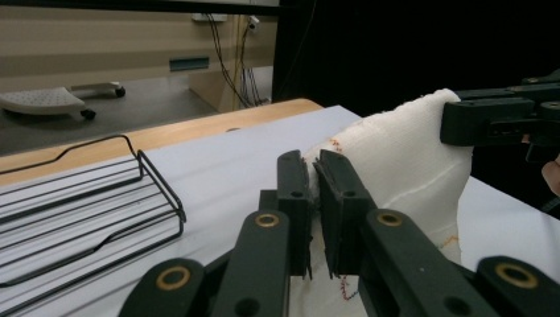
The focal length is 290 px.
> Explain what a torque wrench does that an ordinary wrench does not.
It lets you tighten a fastener to a specific torque.
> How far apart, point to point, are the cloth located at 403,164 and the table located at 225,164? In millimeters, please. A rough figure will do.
~303 millimeters
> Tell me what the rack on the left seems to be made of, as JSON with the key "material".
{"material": "metal"}
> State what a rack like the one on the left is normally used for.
Holding or drying items
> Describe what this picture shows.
Dark gripper jaws hold a piece of white fabric above a white-covered table, with a black wire rack on the left and another gripper at the right.
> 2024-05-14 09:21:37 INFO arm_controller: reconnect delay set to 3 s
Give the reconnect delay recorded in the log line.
3 s
